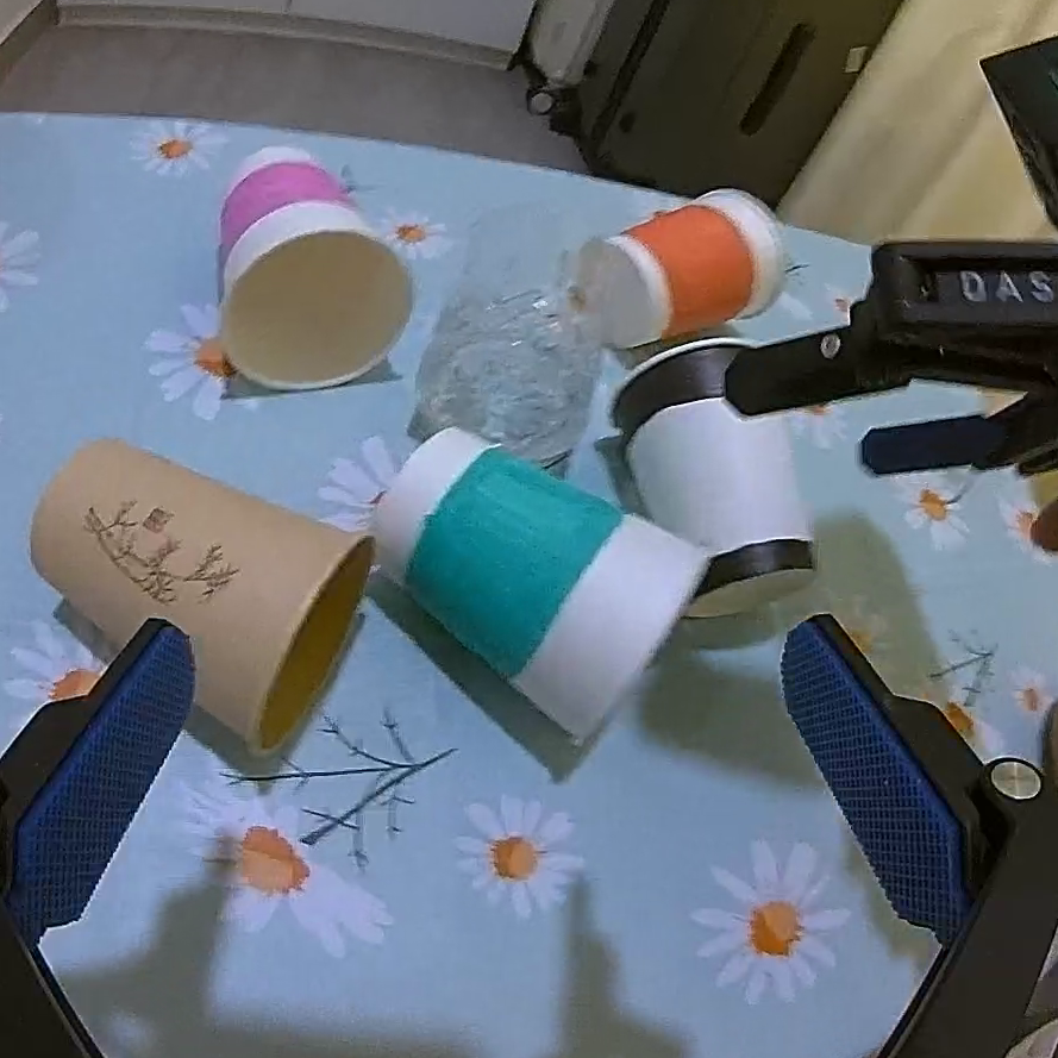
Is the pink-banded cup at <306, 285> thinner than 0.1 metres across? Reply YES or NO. YES
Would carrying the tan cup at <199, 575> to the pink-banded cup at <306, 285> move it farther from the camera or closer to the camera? farther
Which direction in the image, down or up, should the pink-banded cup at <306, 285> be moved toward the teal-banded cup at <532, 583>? down
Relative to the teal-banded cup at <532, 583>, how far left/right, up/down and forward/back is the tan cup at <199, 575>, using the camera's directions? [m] 0.083 to the left, 0.007 up, 0.033 back
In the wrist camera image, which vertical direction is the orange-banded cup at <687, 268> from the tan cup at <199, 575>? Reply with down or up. up
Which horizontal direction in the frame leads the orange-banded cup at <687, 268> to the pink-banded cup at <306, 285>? left
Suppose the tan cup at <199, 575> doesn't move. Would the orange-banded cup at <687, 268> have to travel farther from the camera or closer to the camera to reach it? closer
